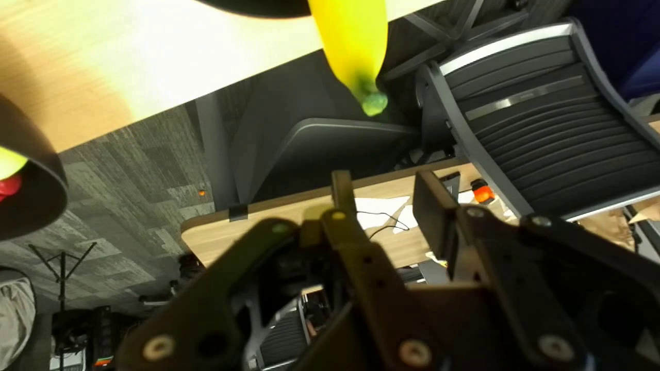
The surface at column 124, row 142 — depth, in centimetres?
It's 163.2 cm away.
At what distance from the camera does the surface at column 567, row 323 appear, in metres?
I'd estimate 0.072 m.
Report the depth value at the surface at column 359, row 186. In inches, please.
Maybe 39.3 in.
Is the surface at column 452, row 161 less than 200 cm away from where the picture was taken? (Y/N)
Y.
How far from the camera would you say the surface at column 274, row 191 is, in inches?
About 55.2 in from the camera.
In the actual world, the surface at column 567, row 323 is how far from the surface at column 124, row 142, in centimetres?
Approximately 183.4 cm.
